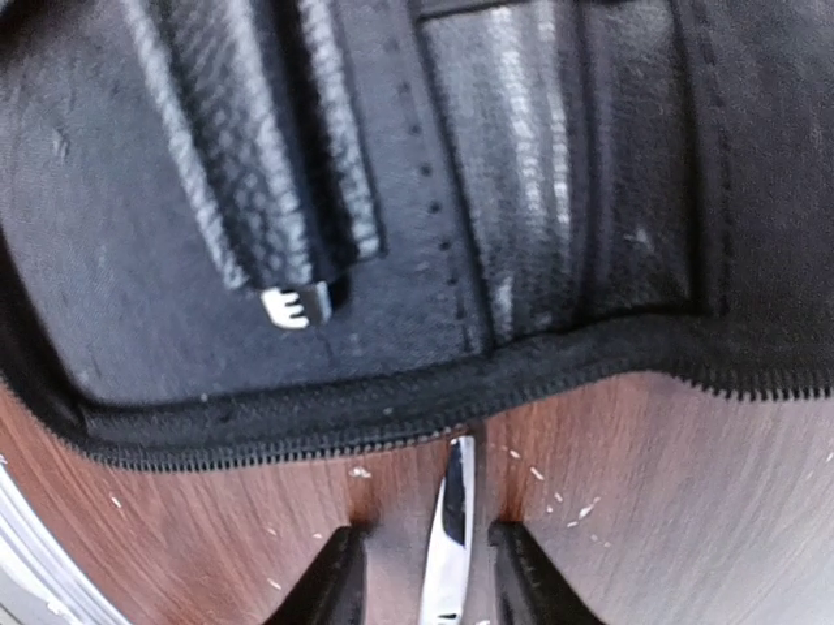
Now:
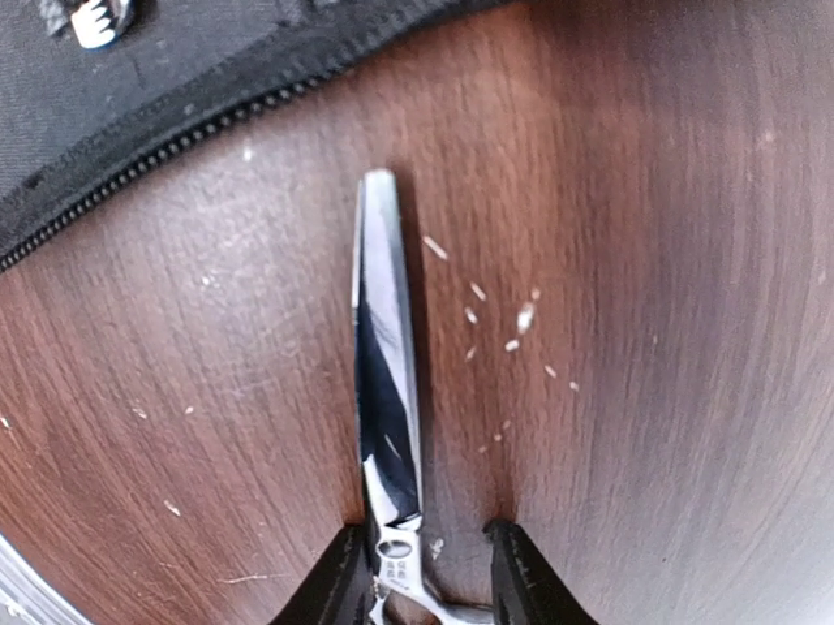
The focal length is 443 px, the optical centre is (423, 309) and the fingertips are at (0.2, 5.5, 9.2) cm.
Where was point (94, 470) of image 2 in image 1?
[205, 550]
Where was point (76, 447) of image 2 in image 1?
[192, 534]
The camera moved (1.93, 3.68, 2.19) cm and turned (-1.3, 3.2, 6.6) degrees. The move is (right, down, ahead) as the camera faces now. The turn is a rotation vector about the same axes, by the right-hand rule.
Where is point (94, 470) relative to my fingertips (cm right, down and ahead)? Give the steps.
In image 1: (205, 550)
Lens distortion: too large to triangulate
Depth by eye: about 8.3 cm
Right of the camera: about -8.1 cm
Down from the camera: about 4.0 cm
Offset = (right, down, depth) - fingertips = (-8.1, 4.0, 8.3) - (0.2, 5.5, 9.2) = (-8.3, -1.5, -0.9) cm
Is that point where the fingertips would close? no
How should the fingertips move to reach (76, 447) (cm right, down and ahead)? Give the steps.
In image 1: (192, 534)
Lens distortion: too large to triangulate
Depth by eye: about 8.0 cm
Right of the camera: about -8.3 cm
Down from the camera: about 3.3 cm
Offset = (right, down, depth) - fingertips = (-8.3, 3.3, 8.0) - (0.2, 5.5, 9.2) = (-8.5, -2.2, -1.2) cm
Is that point where the fingertips would close? no
